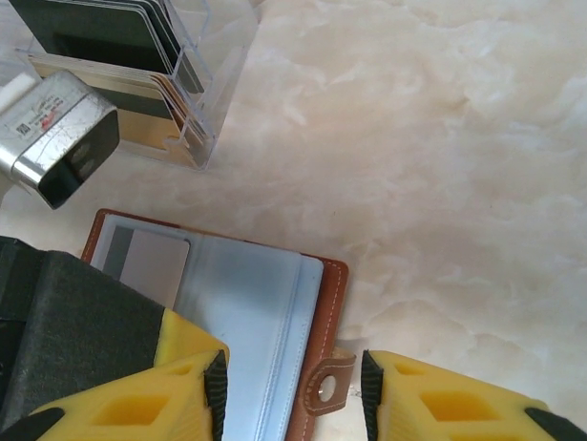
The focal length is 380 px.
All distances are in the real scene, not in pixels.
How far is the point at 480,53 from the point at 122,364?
8.51 inches

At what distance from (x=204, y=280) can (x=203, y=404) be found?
0.13 m

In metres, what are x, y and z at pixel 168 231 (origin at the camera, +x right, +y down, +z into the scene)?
(-0.072, 0.006, 0.216)

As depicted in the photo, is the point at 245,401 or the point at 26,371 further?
the point at 245,401

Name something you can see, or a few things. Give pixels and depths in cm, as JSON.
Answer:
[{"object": "silver-cased block", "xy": [58, 137], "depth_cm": 12.6}, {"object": "grey card", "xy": [154, 266], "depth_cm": 20.8}]

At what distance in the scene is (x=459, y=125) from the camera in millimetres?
193

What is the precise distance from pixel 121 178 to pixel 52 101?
11.4cm

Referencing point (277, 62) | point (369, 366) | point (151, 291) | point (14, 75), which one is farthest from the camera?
point (14, 75)

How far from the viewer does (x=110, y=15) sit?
0.17 m

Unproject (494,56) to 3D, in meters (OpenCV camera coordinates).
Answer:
(0.105, -0.085, 0.196)

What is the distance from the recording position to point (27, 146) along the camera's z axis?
12.2cm

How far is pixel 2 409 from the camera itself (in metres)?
0.09

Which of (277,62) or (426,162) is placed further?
(277,62)

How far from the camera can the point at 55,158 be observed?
0.12m

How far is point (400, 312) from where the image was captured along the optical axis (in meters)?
0.18

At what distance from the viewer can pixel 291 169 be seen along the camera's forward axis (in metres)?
0.21

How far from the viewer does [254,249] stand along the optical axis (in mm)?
197

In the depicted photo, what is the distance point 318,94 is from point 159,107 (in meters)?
0.09
